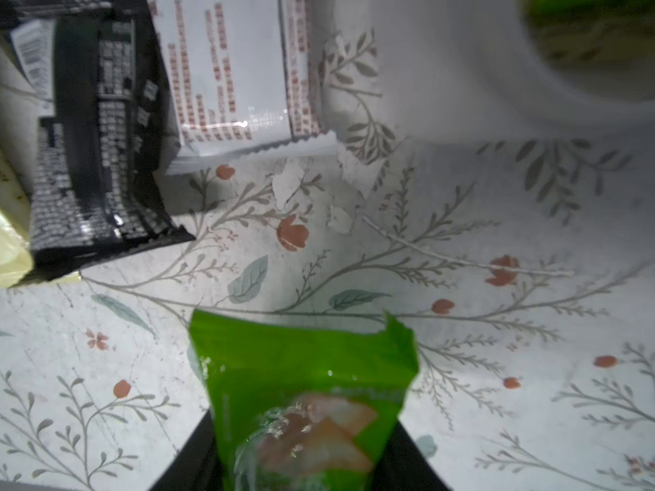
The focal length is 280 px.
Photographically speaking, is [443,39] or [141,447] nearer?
[443,39]

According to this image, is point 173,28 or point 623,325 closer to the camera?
point 173,28

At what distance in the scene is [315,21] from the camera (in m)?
0.085

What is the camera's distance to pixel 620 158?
102mm

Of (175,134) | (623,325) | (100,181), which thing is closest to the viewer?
(100,181)

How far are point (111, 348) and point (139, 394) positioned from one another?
0.025 metres

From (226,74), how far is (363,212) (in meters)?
0.061

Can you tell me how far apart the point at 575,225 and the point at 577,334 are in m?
0.043

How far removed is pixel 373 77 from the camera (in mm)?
90

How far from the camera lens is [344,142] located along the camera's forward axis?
9.6 centimetres

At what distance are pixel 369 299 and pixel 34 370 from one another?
0.158 meters

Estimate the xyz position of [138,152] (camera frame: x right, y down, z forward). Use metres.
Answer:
(-0.060, -0.028, 0.082)

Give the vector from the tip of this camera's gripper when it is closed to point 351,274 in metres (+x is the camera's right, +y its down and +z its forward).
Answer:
(0.017, -0.039, 0.014)

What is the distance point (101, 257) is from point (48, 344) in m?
0.080

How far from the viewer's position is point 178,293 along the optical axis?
0.109 metres

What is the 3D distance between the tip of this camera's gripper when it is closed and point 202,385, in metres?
0.057

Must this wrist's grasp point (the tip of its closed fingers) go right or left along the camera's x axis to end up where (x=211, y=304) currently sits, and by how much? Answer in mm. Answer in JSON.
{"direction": "left", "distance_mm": 40}

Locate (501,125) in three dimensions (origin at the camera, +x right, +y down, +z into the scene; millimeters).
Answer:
(58, -37, 97)

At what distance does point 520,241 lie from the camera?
0.109 metres

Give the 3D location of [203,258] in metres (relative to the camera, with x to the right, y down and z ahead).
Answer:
(-0.049, 0.005, 0.105)

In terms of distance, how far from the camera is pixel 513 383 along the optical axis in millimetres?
127

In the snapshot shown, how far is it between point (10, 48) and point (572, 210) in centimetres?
18.6

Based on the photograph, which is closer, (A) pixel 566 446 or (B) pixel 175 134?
(B) pixel 175 134

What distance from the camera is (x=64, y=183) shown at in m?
0.069

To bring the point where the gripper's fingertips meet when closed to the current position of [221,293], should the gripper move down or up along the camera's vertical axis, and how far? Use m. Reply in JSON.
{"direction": "up", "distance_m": 0.031}

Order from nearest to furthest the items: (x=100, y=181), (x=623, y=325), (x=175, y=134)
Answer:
(x=100, y=181) → (x=175, y=134) → (x=623, y=325)

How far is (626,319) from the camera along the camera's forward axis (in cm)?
12.0
